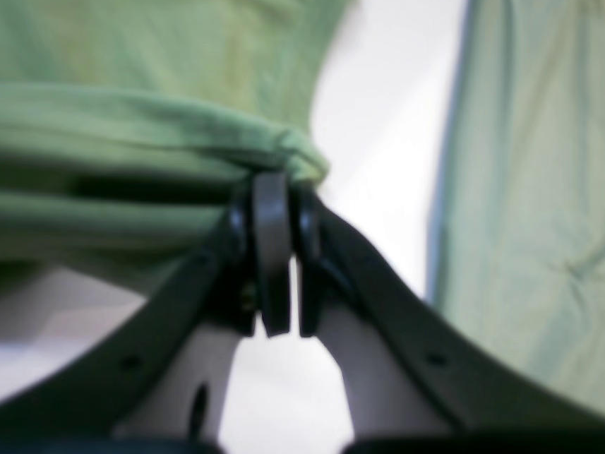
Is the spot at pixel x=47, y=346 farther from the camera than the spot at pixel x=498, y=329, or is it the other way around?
Measured from the camera, the farther of the spot at pixel x=47, y=346 and the spot at pixel x=498, y=329 is the spot at pixel x=498, y=329.
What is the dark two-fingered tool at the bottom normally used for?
It is normally used for grasping and holding things.
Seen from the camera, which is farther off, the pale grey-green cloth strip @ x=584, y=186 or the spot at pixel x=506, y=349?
Of the pale grey-green cloth strip @ x=584, y=186 and the spot at pixel x=506, y=349, the one sitting further away is the pale grey-green cloth strip @ x=584, y=186.
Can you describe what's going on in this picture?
Dark gripper fingers reach in from the bottom of the view and seem to be pinching a fold of pale green fabric. More of the same coloured fabric lies at the upper left and along the right side, over a plain white surface. The picture is rather blurry.
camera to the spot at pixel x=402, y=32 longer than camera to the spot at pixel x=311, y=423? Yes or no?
Yes
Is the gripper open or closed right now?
The gripper looks closed, with its dark fingertips nearly touching.
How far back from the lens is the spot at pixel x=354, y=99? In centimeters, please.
From where the picture was taken, the spot at pixel x=354, y=99 is about 26.4cm away.
